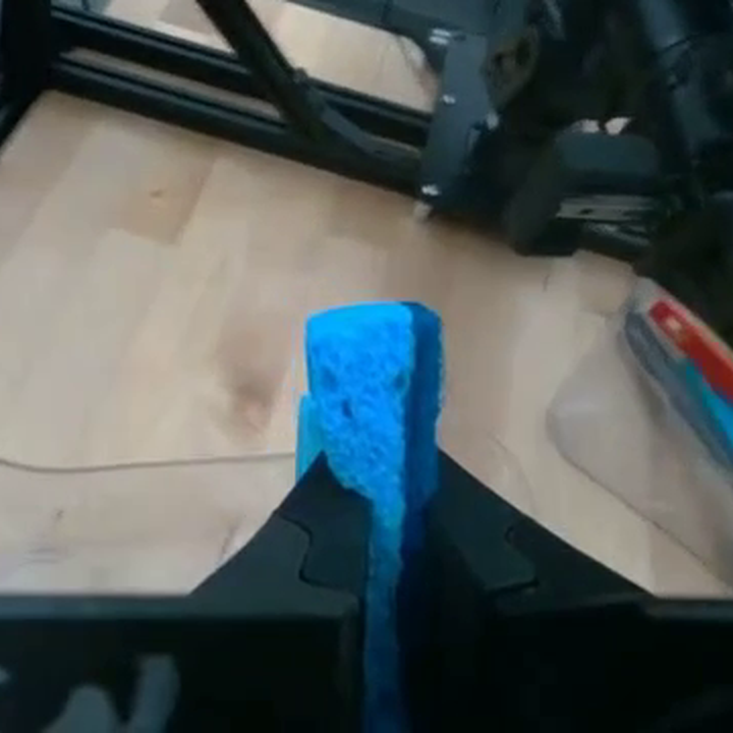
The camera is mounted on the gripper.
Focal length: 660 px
the blue sponge @ 367,416 lateral position vs fingertips = 3 mm to the left
Image up/down needed from the gripper axis for the blue sponge @ 367,416 = up
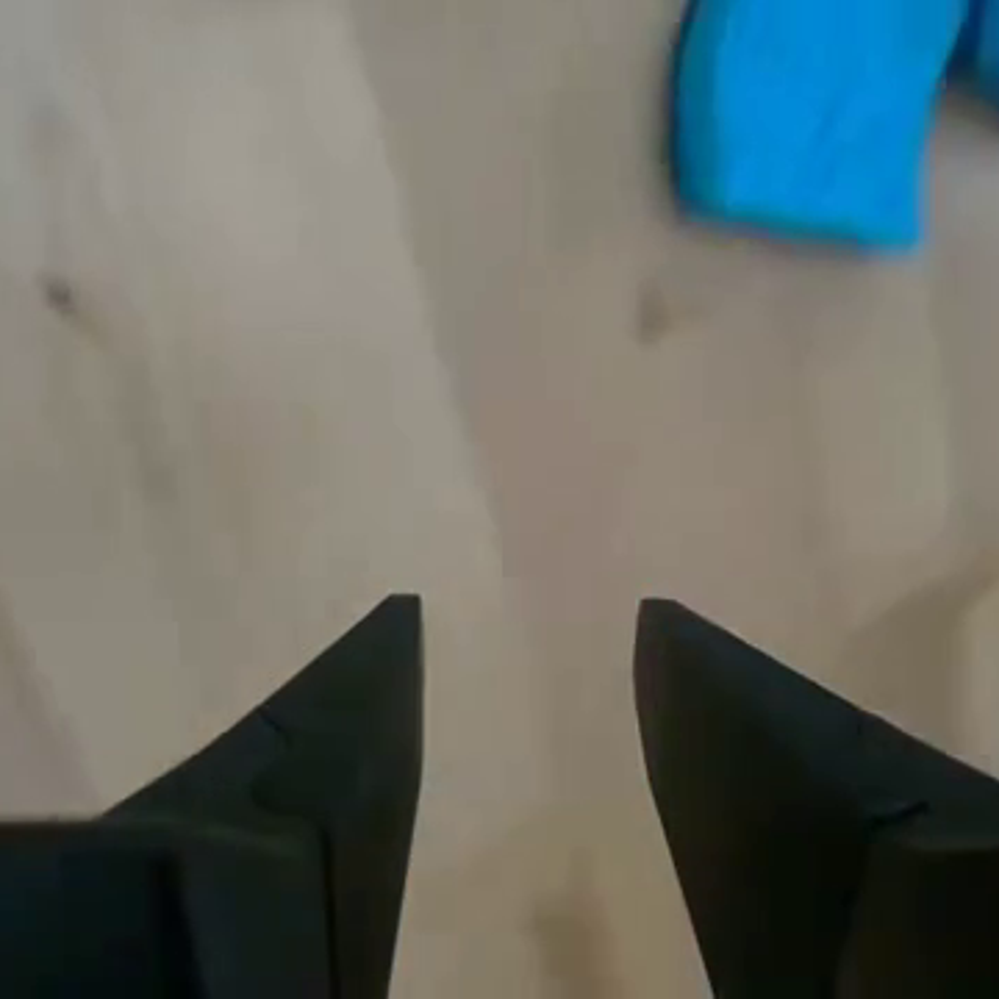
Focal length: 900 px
the bright blue sponge @ 806,73 lateral position vs fingertips = 61 mm to the right
Image up/down needed from the gripper axis for the bright blue sponge @ 806,73 = up
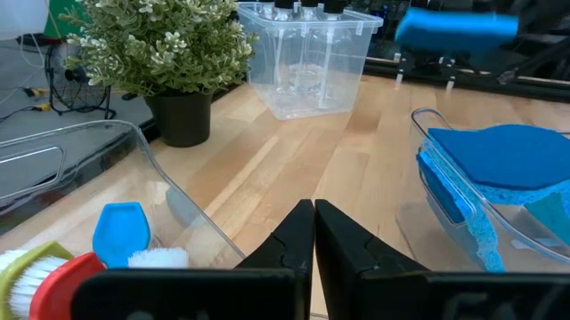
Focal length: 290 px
the plant lateral position vs fingertips = 125 mm to the left
Image up/down needed from the gripper axis for the plant = up
